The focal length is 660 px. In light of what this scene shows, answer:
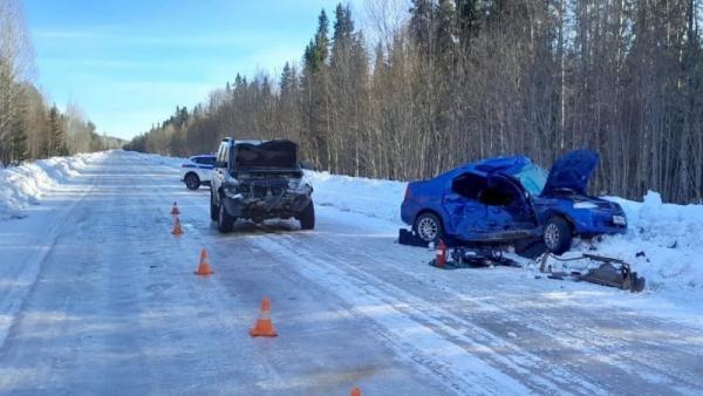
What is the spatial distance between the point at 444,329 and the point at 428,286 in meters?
2.28

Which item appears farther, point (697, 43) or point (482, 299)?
point (697, 43)

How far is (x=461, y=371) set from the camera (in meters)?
5.50

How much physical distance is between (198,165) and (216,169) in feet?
59.3

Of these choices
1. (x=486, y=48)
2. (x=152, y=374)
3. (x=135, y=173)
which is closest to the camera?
(x=152, y=374)

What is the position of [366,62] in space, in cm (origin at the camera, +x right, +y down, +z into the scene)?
(97, -899, 4372)

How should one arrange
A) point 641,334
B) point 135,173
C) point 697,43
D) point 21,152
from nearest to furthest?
1. point 641,334
2. point 697,43
3. point 135,173
4. point 21,152

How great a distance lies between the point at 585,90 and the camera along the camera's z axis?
102 ft

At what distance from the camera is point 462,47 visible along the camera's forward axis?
43906 millimetres

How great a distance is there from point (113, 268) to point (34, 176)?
85.8 ft

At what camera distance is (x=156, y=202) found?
24.5 m

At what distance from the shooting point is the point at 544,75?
106 ft

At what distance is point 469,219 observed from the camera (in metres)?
12.5

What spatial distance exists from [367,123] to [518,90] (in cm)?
1131

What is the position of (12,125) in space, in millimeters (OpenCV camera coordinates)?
(-29486, -6264, 57219)

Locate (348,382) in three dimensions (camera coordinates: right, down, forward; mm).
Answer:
(-24, 1484, 5293)

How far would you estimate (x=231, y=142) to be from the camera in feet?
52.7

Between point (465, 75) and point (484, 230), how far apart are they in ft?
98.0

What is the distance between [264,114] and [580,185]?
2372 inches

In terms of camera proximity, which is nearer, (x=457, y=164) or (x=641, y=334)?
(x=641, y=334)

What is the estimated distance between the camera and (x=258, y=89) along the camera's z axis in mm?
76750

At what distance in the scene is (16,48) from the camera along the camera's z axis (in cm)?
5159

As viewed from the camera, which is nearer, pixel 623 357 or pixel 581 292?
pixel 623 357
